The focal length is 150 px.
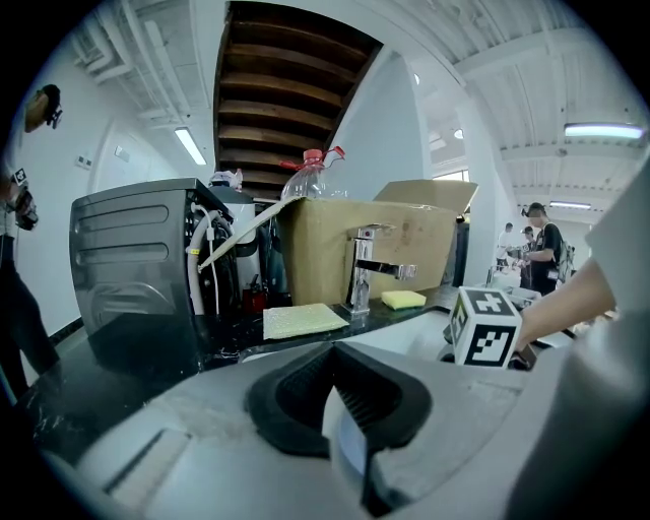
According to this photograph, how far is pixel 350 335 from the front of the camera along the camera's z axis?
23.6cm

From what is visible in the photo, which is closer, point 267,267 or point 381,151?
point 381,151

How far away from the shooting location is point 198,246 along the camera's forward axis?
32.5 cm

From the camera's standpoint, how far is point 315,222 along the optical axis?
298mm

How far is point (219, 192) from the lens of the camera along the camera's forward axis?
879 millimetres

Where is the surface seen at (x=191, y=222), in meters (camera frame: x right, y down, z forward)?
(-0.367, -0.107, 0.324)

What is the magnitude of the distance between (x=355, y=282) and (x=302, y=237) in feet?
0.495

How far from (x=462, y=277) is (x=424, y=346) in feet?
4.595

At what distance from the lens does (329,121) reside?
4.207 ft

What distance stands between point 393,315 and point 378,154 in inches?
47.89

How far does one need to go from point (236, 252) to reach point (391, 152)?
4.289 ft

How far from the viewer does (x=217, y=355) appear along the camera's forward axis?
146 mm

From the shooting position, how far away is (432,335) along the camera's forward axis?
308mm

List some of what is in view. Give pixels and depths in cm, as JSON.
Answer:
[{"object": "yellow cloth", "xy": [302, 320], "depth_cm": 23.5}, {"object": "faucet", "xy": [360, 268], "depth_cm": 28.5}]

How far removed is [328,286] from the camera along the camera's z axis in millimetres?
340

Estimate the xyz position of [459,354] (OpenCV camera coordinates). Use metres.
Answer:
(0.147, 0.104, 0.124)

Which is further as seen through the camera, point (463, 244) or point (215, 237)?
point (463, 244)

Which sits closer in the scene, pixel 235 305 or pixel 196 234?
pixel 196 234
